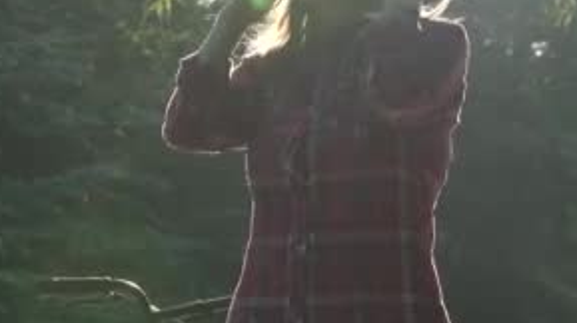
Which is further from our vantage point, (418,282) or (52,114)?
(52,114)

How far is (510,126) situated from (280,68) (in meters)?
32.9

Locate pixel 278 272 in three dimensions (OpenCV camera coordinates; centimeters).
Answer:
(-1, 15, 284)

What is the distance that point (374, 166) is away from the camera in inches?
110

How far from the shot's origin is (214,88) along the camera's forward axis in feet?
9.88

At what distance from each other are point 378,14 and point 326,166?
23cm

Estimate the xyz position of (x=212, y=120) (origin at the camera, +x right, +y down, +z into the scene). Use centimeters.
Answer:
(-11, -6, 301)

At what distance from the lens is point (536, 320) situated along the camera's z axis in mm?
36059

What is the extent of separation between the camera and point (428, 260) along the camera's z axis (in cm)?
282

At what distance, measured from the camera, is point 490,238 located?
1416 inches

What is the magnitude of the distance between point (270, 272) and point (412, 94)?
305 mm

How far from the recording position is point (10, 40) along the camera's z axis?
33.7 meters

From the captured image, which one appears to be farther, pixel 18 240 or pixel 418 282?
pixel 18 240

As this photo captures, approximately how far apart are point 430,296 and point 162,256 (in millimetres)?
31478

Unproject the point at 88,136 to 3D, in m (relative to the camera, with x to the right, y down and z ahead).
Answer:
(-3.35, -0.42, 35.69)

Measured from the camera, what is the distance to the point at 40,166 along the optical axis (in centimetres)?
3520

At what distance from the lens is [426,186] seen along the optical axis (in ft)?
9.24

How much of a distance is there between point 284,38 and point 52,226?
30.0 meters

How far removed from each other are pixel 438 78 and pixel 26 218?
99.8 feet

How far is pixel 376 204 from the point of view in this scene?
277cm

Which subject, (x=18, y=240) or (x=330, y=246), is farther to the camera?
(x=18, y=240)
